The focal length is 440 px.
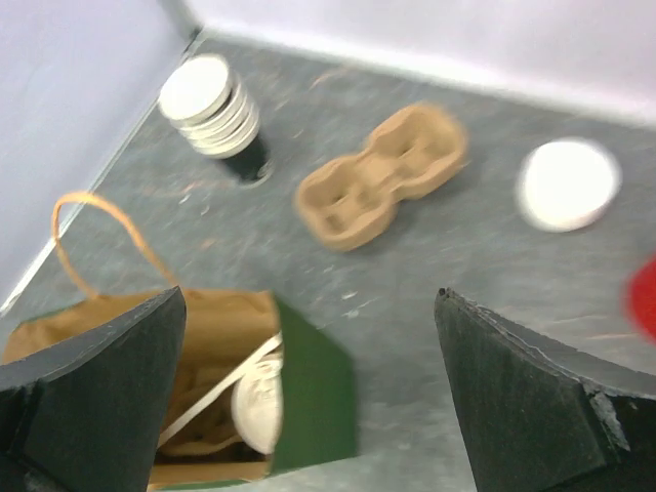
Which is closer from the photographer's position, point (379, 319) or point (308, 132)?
point (379, 319)

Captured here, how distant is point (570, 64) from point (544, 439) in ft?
2.03

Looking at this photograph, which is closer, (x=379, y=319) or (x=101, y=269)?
(x=379, y=319)

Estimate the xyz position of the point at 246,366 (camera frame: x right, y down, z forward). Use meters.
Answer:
(-0.075, 0.111, 0.406)

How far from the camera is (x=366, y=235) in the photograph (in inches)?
20.92

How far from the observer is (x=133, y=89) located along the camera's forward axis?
2.732ft

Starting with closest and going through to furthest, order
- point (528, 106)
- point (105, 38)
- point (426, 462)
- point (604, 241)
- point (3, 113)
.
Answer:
point (426, 462)
point (604, 241)
point (528, 106)
point (3, 113)
point (105, 38)

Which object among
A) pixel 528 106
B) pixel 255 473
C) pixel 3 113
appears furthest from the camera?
pixel 3 113

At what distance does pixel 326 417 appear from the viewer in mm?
379

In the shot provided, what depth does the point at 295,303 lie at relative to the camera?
57.5 centimetres

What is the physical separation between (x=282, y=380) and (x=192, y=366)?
0.698 ft

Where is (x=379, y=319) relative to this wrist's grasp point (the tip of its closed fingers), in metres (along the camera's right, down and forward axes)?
(0.069, 0.072, 0.391)

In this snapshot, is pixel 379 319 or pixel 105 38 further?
pixel 105 38

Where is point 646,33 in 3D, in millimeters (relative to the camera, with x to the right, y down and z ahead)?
(350, -234, 496)

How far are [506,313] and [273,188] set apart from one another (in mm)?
361

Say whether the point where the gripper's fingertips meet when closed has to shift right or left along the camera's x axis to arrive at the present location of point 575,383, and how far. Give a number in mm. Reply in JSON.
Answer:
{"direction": "right", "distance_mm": 46}

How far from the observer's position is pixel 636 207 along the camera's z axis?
522mm

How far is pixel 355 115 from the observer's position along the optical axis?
2.227ft

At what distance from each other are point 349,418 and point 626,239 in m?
0.37

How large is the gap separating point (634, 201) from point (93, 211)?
78.0 centimetres

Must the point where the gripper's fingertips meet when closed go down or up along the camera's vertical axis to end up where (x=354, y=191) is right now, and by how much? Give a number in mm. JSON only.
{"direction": "up", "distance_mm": 89}

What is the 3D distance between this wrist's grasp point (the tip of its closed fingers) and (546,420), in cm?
8.4

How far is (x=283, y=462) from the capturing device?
26.7 centimetres

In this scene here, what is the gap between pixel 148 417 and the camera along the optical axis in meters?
0.11

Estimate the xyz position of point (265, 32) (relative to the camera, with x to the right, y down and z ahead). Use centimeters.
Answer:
(-11.3, -38.8, 79.9)

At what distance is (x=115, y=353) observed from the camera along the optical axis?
0.313 ft

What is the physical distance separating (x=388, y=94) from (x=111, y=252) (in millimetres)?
497
